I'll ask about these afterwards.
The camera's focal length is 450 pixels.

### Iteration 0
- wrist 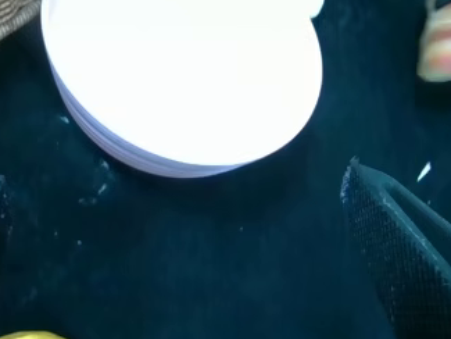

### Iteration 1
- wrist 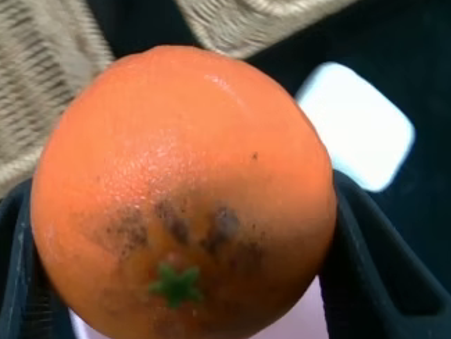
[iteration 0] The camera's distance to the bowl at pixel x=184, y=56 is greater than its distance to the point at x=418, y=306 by 15.8 centimetres.
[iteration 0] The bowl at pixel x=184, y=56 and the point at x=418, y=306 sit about 19.2 centimetres from each other.
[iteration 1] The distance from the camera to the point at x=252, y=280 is 8.6 centimetres.
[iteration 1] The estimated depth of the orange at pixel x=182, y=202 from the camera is 7.8 centimetres.
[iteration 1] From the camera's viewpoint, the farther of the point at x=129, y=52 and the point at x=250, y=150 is the point at x=129, y=52.
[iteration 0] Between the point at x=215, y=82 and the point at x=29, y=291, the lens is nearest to the point at x=29, y=291.
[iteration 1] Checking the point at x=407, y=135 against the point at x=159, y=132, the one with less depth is the point at x=159, y=132.
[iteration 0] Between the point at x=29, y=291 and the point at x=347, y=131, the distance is 24.7 centimetres.
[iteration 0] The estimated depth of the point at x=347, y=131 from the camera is 35.0 centimetres.
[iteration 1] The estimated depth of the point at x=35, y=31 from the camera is 25.5 centimetres.
